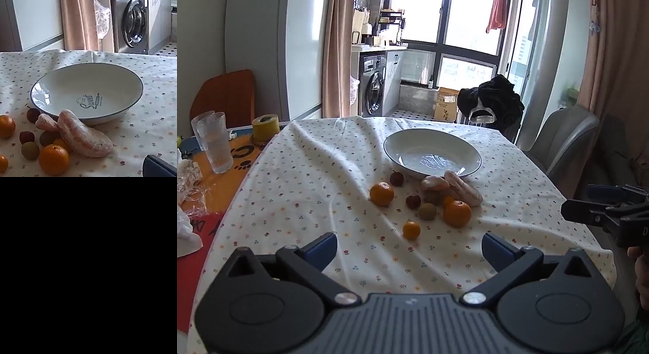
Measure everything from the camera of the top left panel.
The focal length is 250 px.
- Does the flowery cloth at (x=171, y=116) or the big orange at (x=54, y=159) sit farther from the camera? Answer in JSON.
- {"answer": "flowery cloth"}
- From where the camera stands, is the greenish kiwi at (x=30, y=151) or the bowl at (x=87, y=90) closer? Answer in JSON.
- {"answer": "greenish kiwi"}
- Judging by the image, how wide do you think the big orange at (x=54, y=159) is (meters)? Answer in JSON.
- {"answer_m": 0.043}
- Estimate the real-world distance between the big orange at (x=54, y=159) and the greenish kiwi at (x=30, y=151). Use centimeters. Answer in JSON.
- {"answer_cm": 5.2}
